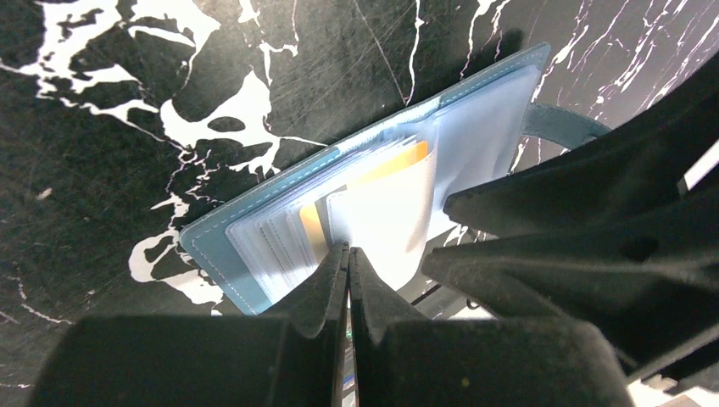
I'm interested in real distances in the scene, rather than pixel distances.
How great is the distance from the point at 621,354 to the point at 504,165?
10.4 centimetres

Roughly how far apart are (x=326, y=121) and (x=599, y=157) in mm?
106

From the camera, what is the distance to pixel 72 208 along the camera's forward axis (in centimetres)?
8.6

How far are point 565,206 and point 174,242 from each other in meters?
0.152

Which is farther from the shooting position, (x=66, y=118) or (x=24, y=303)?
(x=24, y=303)

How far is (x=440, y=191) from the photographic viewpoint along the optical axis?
177mm

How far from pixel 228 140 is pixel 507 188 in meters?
0.121

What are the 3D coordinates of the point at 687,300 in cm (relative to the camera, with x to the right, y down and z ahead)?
(9.7, 2.7, 10.5)

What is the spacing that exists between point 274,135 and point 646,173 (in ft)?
0.439

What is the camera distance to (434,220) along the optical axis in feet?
0.629

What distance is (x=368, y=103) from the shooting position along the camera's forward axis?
0.121 meters

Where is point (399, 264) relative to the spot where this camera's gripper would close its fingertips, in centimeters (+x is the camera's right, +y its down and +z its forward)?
(2.7, 1.2, 4.2)

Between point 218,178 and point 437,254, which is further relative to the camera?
point 437,254

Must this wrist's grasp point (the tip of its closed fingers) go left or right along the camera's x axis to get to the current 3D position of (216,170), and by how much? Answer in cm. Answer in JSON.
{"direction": "left", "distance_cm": 3.6}

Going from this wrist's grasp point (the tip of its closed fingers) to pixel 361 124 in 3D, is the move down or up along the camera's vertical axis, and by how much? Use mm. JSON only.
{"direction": "up", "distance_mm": 46}

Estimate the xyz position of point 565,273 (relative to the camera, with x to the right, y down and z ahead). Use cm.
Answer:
(7.1, 2.2, 12.0)

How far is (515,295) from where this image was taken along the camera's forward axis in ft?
0.462

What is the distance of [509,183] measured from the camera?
16.2 centimetres

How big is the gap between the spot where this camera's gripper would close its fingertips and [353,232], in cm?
0.8

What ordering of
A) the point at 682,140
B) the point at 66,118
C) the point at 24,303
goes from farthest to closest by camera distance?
1. the point at 682,140
2. the point at 24,303
3. the point at 66,118

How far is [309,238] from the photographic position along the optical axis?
14.3 centimetres

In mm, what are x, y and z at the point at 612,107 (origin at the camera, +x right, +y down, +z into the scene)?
(200, -77, 278)

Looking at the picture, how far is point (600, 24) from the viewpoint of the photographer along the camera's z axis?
7.02 inches

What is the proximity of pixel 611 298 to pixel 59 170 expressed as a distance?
0.159 meters

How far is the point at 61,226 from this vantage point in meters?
0.088

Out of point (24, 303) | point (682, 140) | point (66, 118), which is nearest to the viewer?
point (66, 118)

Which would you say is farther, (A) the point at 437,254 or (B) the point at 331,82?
(A) the point at 437,254
